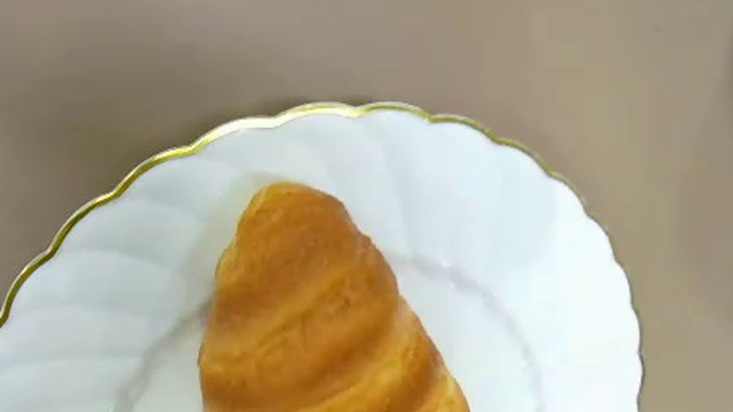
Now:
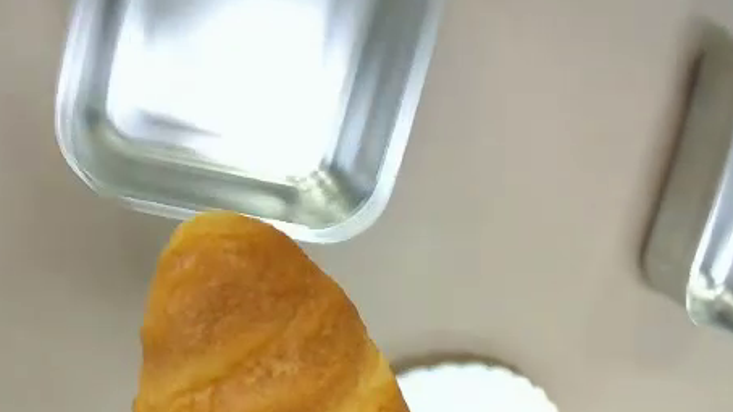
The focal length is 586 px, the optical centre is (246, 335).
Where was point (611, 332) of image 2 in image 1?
[713, 237]
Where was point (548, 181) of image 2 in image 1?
out of view
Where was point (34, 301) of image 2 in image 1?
out of view
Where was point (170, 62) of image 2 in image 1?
out of view
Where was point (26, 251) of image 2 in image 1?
out of view
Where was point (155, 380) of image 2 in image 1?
moved
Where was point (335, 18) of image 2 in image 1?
out of view
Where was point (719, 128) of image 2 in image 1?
out of view
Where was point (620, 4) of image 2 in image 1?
out of view
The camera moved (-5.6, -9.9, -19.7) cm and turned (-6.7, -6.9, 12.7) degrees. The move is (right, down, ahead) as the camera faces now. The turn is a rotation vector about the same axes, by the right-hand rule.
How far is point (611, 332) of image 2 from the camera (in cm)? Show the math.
In image 1: (713, 237)
Lens distortion: too large to triangulate
Depth ≈ 34.5 cm
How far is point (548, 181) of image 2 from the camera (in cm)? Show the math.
In image 1: out of view, so can't triangulate
Depth ≈ 29.1 cm
